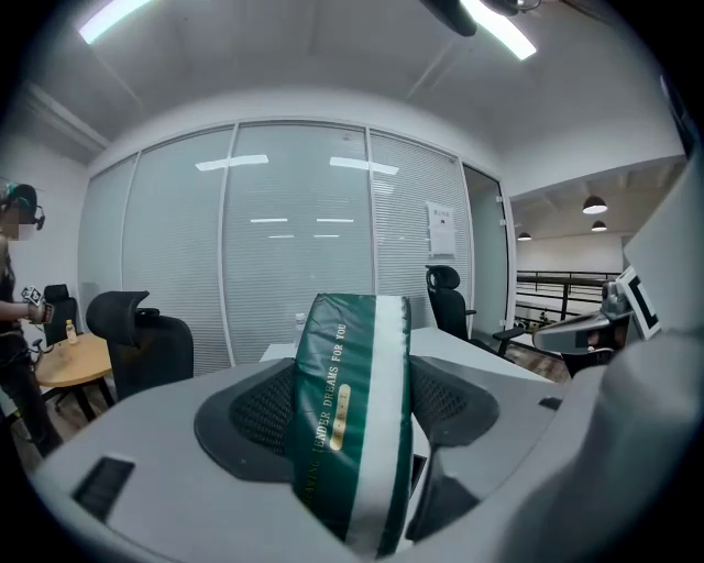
nearest pick (the point at (296, 271), the point at (409, 235)) ... The point at (296, 271).
nearest pick (the point at (387, 268), the point at (287, 257)) ... The point at (287, 257).
d(the point at (217, 213), the point at (409, 235)) ... 146.1 centimetres.
the point at (287, 257) → the point at (326, 277) length ... 29.4 centimetres.
camera range to the point at (336, 224) ... 113.8 centimetres.
depth at the point at (326, 277) ... 113.8 centimetres.
depth of the point at (217, 213) ... 92.9 centimetres.
